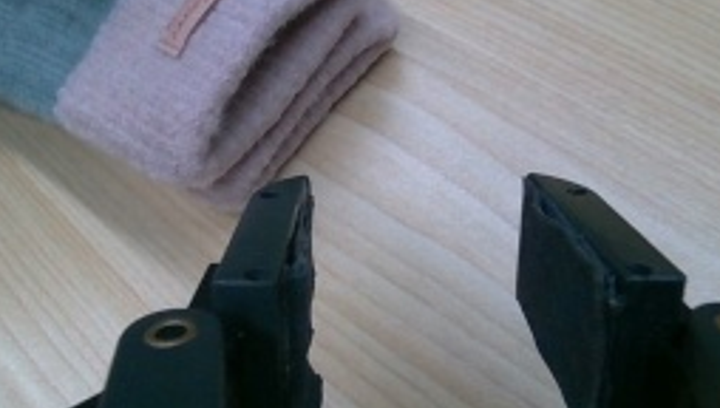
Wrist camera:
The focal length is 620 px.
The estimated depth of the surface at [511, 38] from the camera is 0.19 metres.
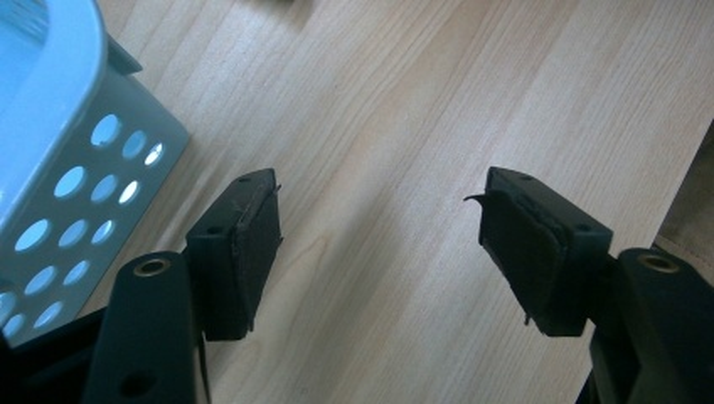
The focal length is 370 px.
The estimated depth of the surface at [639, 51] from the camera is 0.17 metres.
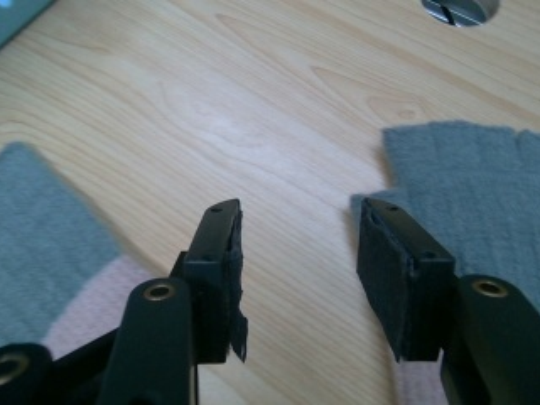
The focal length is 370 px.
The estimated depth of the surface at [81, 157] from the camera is 0.21 metres.
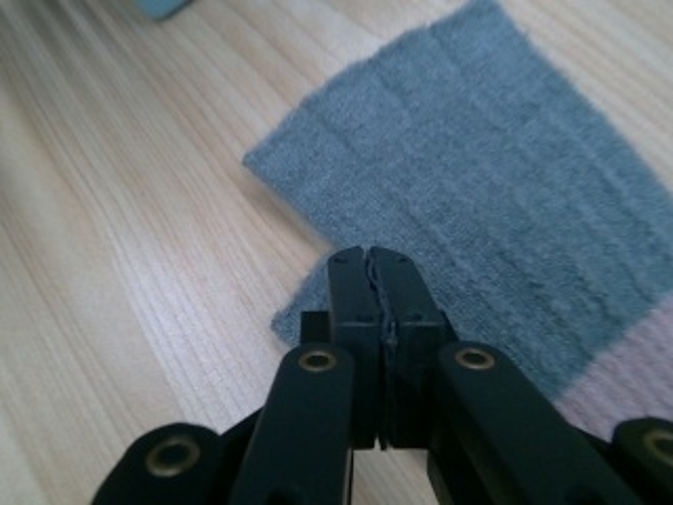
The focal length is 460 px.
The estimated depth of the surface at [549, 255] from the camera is 0.12 metres.
